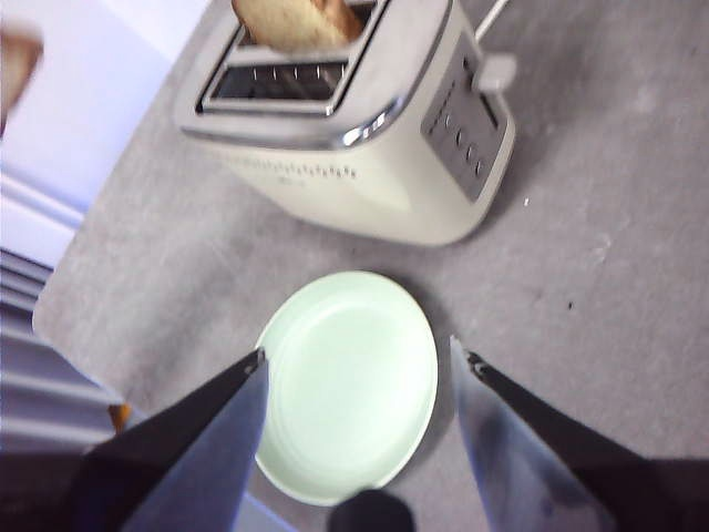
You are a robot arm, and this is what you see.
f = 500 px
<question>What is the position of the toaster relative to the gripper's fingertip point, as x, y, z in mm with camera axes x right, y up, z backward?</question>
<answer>(7, 106, -181)</answer>
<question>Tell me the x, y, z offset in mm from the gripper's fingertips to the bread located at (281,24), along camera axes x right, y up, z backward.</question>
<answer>(-64, 216, -263)</answer>
